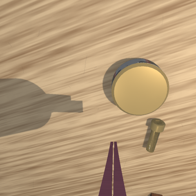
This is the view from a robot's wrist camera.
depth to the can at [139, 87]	22.8cm.
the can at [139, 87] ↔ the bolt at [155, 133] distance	10.3cm.
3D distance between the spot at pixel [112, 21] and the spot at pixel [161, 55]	8.7cm.
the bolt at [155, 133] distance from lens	28.1cm.
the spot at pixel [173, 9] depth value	21.2cm.
